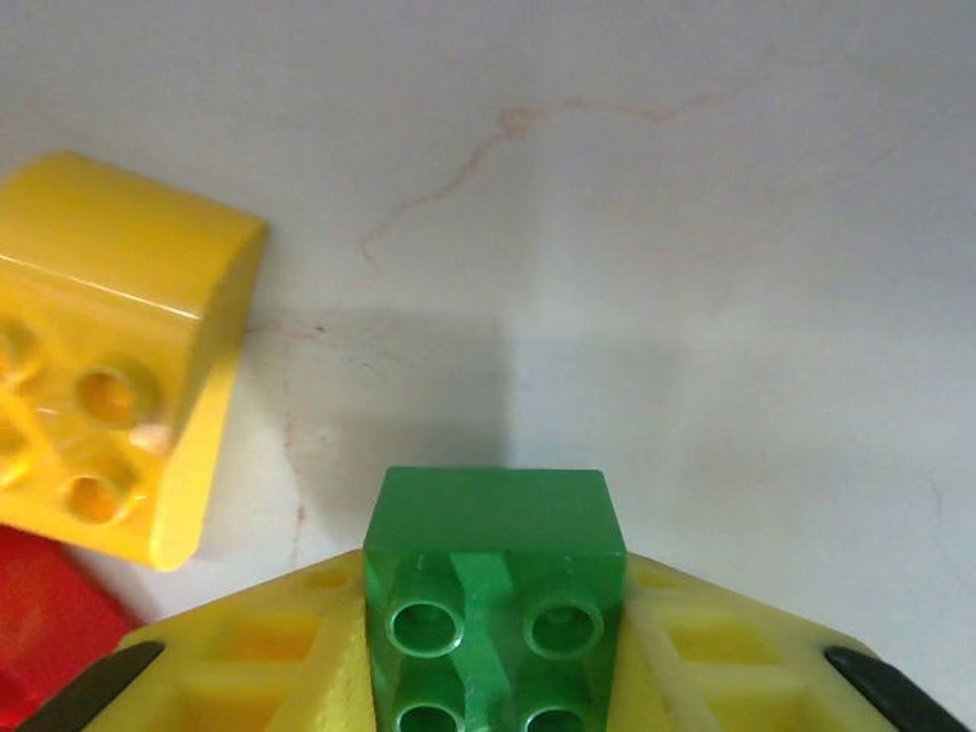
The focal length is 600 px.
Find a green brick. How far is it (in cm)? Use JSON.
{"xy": [496, 565], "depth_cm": 7.7}
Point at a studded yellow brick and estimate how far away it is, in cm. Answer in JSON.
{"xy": [127, 270], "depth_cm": 7.9}
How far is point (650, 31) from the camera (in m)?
0.081
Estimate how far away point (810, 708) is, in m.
0.057
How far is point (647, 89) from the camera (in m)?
0.084
